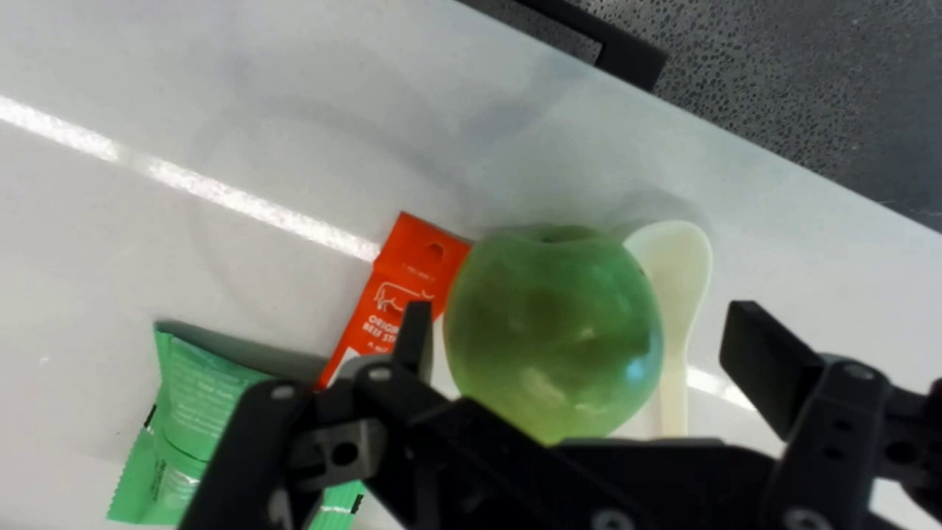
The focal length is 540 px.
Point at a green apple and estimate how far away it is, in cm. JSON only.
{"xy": [554, 341], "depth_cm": 14.5}
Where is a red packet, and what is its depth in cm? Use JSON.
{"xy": [423, 252], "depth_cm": 19.6}
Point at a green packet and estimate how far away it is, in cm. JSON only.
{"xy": [204, 381], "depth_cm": 20.2}
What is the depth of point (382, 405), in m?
0.10
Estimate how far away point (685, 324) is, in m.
0.20
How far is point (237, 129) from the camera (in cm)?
18.6
